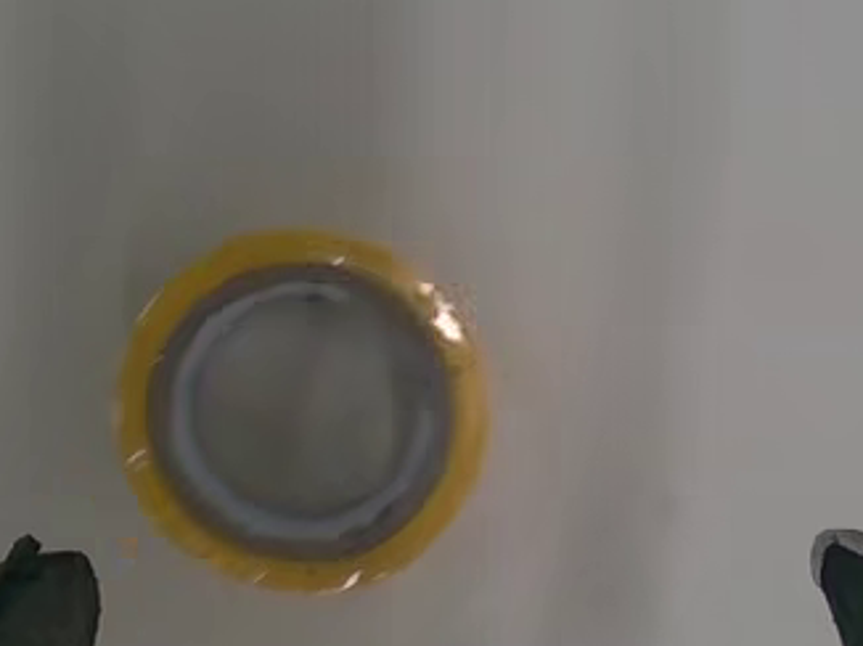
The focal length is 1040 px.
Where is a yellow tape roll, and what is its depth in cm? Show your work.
Location: (252, 255)
Edges: (123, 366), (480, 455)
Apparent size = √((480 − 123)² + (455 − 366)²) = 368 px
Physical size ≈ 4.7 cm
Depth = focal length × physical size ÷ apparent size = 1040 × 4.7 ÷ 368 = 13.3 cm
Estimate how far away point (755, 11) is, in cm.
13.8
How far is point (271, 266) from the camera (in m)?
0.13
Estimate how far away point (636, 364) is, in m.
0.14
